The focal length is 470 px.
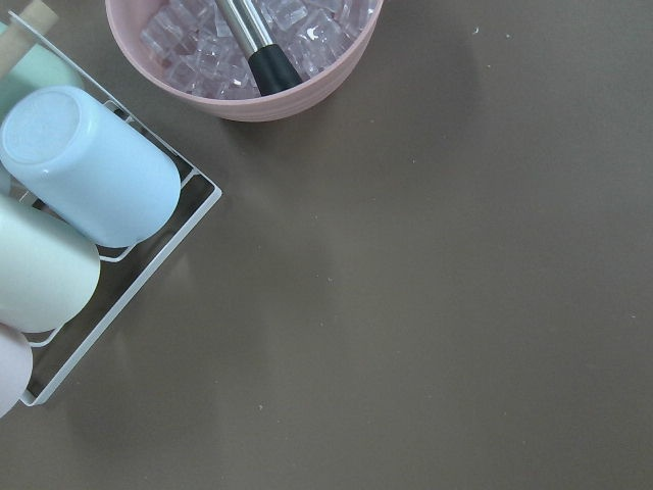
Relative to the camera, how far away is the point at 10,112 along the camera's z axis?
24.9 centimetres

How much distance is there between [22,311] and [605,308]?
1.303 feet

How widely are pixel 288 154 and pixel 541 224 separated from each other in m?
0.211

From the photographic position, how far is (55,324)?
0.301 meters

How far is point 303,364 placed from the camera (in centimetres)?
36.9

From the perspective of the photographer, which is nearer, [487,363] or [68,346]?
[487,363]

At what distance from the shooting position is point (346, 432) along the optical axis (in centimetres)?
35.7

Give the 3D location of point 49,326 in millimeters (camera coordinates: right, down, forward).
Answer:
(-176, 50, 301)

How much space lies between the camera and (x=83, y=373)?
0.385m

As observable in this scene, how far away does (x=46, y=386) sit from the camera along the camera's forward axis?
15.17 inches

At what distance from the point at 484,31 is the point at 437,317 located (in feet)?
0.811

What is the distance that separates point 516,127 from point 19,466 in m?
0.484

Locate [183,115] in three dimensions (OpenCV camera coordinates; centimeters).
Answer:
(-12.6, -11.6, 41.7)

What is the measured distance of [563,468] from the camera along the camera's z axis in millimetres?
339

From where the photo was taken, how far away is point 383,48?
1.347 ft

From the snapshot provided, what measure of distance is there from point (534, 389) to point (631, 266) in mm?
119

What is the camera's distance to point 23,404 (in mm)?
386

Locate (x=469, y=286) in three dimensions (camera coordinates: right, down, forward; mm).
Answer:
(111, 30, 368)

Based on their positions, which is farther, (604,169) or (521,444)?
(604,169)

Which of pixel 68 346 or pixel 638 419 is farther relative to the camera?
pixel 68 346

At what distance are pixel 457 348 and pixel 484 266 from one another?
66 millimetres
